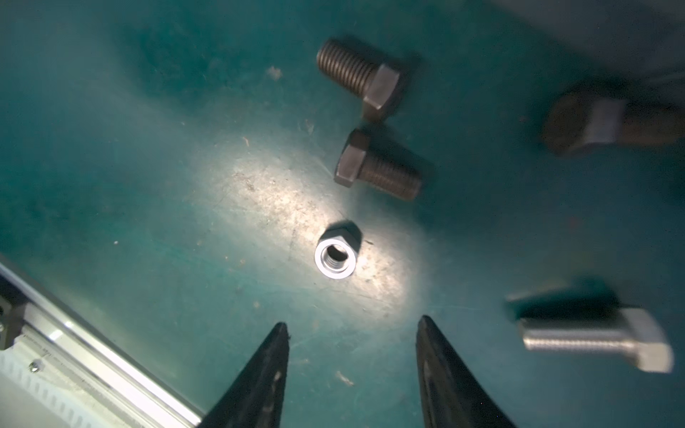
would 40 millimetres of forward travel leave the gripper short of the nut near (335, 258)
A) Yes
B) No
A)
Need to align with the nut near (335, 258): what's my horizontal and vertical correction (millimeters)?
Left by 8 millimetres, up by 0 millimetres
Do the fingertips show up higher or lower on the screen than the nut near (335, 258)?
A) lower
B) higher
A)
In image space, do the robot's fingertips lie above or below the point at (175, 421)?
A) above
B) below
A)
